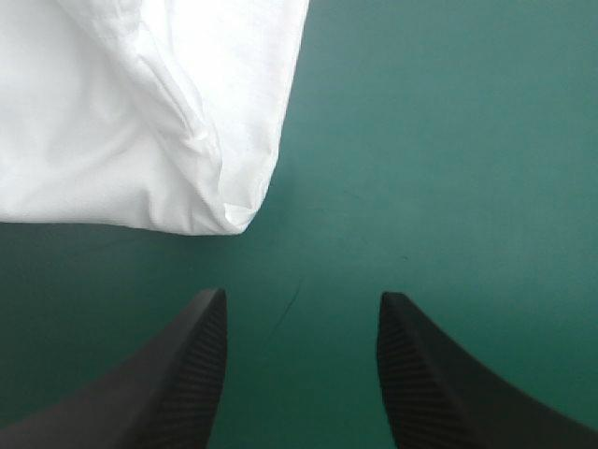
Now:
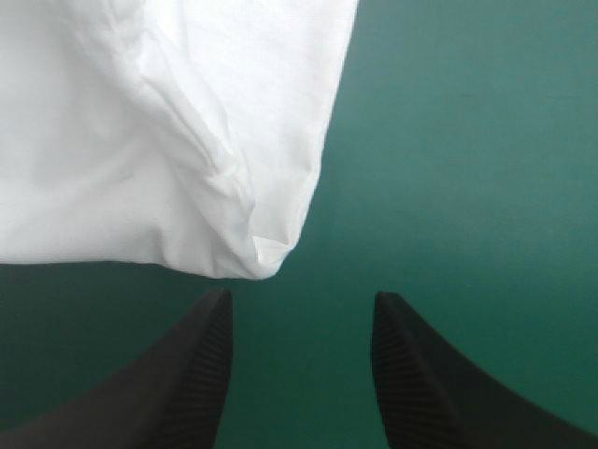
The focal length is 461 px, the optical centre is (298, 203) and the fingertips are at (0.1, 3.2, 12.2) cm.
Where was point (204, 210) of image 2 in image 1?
[182, 168]
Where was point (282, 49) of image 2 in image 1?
[246, 57]
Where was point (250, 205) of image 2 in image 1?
[219, 163]
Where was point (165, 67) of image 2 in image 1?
[155, 51]
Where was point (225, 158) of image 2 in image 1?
[199, 126]
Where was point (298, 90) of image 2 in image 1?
[259, 89]
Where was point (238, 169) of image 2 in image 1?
[209, 135]
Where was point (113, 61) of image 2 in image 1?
[118, 40]
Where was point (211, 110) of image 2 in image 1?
[190, 91]
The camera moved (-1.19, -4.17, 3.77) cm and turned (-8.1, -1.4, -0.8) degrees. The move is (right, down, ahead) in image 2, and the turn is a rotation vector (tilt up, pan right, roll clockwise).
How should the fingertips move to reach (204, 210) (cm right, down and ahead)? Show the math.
Match in image 1: (182, 168)
Lens distortion: small
With the camera's turn undone = (182, 168) rotated by (8.1, 1.4, 0.8) degrees = (193, 100)
Disparity in y = 100 - 210 = -110 px
Pixels from centre = 100 - 203 = -103 px
Depth = (focal length · move down - pixels from centre · move ahead) / disparity = (461 · (-4.17) - (-103) · 3.77) / (-110) = (-1922.37 - (-388.31)) / (-110) = -1534.06 / (-110) = 13.9 cm
Right of the camera = (x - centre x) · depth / focal length = (204 - 298) · 13.9 / 461 = -2.8 cm
Down from the camera = (y - centre y) · depth / focal length = (210 - 203) · 13.9 / 461 = 0.2 cm
Offset = (right, down, depth) - fingertips = (-2.8, 0.2, 13.9) - (0.1, 3.2, 12.2) = (-2.9, -3.0, 1.7) cm
Between the fingers? no
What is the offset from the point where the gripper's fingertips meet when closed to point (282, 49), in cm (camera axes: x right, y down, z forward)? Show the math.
Match in image 1: (246, 57)
Lens distortion: small
With the camera's turn undone = (246, 57) rotated by (8.1, 1.4, 0.8) degrees = (257, -19)
Disparity in y = -19 - 49 = -68 px
Pixels from centre = -19 - 203 = -222 px
Depth = (focal length · move down - pixels from centre · move ahead) / disparity = (461 · (-4.17) - (-222) · 3.77) / (-68) = (-1922.37 - (-836.94)) / (-68) = -1085.43 / (-68) = 16.0 cm
Right of the camera = (x - centre x) · depth / focal length = (282 - 298) · 16.0 / 461 = -0.6 cm
Down from the camera = (y - centre y) · depth / focal length = (49 - 203) · 16.0 / 461 = -5.3 cm
Offset = (right, down, depth) - fingertips = (-0.6, -5.3, 16.0) - (0.1, 3.2, 12.2) = (-0.7, -8.5, 3.8) cm
Between the fingers? no
